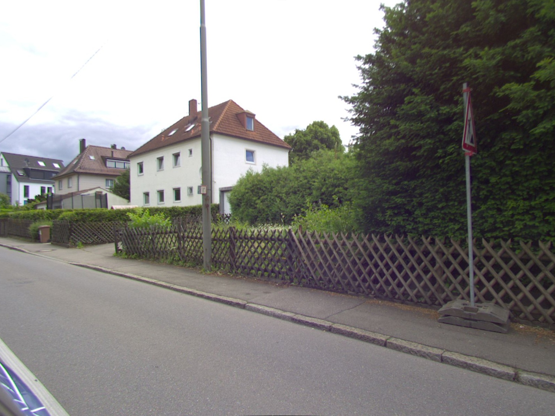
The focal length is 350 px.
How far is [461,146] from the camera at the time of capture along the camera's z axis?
477 cm

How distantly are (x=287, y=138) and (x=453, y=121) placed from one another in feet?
158

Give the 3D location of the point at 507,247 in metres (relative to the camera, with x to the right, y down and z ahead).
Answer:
(3.08, 0.51, 4.57)

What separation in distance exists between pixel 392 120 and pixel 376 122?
572 millimetres

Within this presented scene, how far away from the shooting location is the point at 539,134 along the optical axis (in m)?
4.18

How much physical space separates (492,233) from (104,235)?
1677 centimetres

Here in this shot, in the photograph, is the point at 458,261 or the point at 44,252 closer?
the point at 458,261

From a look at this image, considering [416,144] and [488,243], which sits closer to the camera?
[488,243]

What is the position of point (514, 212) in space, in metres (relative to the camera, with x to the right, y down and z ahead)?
(3.09, 0.06, 4.43)

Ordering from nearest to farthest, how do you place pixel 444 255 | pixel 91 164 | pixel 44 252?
pixel 444 255 → pixel 44 252 → pixel 91 164

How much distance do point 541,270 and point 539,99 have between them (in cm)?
209

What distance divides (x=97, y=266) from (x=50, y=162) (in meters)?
83.3

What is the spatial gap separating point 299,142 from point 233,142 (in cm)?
2444

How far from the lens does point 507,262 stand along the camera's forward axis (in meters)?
4.37

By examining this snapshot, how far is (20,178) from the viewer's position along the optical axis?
227ft

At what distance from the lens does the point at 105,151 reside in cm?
5052

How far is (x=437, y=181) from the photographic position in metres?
5.05

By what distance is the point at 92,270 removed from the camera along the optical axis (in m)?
9.87

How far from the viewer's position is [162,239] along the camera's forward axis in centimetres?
1147

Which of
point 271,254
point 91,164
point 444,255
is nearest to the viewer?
point 444,255

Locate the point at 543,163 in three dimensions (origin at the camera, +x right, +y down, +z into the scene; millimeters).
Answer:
(3241, -526, 4155)

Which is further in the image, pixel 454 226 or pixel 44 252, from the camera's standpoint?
pixel 44 252

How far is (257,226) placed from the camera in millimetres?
12812
